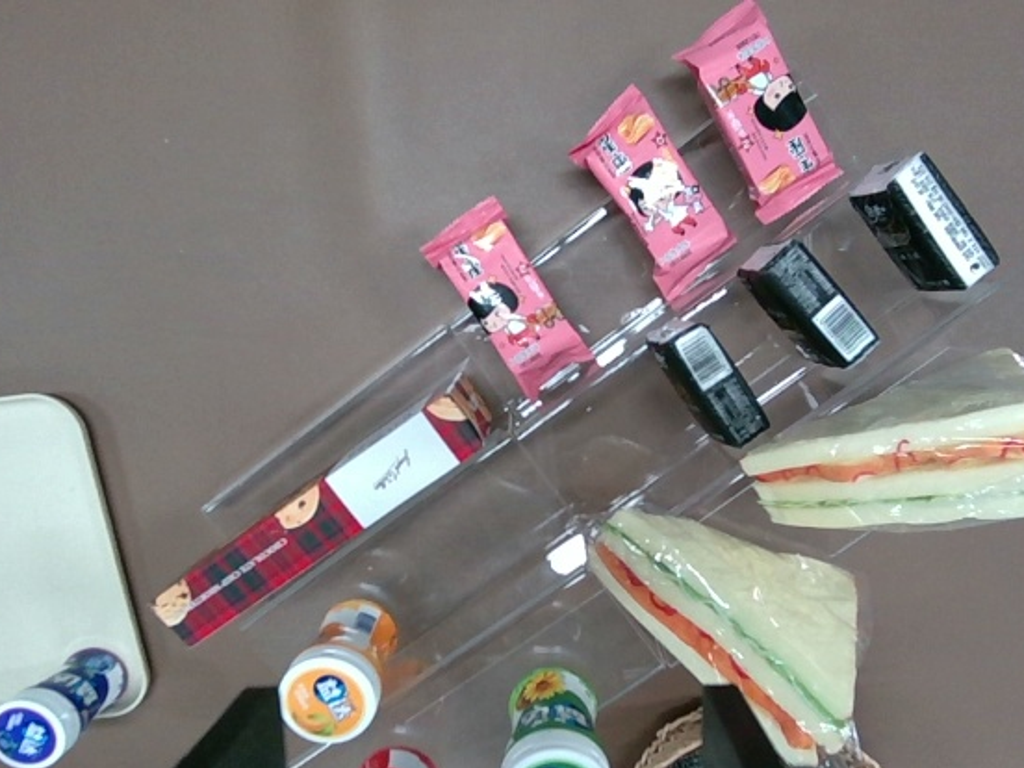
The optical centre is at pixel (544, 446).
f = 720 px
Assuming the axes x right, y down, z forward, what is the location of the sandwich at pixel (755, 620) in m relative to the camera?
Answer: (0.100, 0.082, 0.337)
